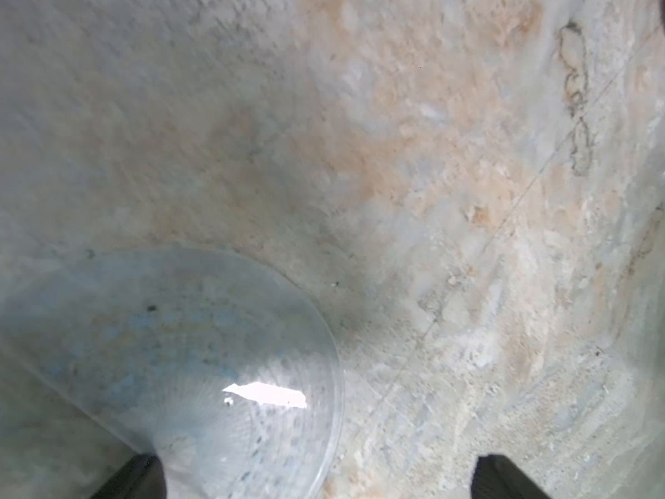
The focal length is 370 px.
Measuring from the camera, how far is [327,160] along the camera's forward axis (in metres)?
0.101

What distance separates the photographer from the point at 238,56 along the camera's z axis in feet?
0.279

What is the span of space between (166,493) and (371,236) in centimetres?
8.8

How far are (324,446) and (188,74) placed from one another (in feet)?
0.357

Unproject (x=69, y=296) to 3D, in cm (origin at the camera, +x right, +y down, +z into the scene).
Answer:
(-5.7, 1.0, 7.8)

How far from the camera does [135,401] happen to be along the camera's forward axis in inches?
3.49

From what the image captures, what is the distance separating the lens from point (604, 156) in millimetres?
168

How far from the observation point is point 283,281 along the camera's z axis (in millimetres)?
102

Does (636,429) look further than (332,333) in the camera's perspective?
Yes

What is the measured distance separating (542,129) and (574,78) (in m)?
0.023

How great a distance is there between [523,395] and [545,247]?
0.066 meters

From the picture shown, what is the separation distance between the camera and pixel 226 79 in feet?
0.277

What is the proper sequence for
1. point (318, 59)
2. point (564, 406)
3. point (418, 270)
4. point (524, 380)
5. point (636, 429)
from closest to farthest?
1. point (318, 59)
2. point (418, 270)
3. point (524, 380)
4. point (564, 406)
5. point (636, 429)

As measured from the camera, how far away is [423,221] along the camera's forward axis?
0.404 feet

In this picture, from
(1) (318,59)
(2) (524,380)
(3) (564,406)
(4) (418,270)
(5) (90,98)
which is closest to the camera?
(5) (90,98)

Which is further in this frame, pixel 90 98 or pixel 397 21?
pixel 397 21

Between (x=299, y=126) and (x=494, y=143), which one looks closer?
(x=299, y=126)

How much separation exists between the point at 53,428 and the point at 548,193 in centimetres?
17.6

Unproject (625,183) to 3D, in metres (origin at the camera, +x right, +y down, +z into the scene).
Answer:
(0.136, -0.029, 0.181)

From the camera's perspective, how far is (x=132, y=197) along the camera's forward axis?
0.263 ft

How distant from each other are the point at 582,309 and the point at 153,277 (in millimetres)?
193

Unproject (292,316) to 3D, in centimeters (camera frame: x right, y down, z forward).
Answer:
(-1.2, 1.8, 10.6)

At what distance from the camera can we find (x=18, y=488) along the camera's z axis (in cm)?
8.0
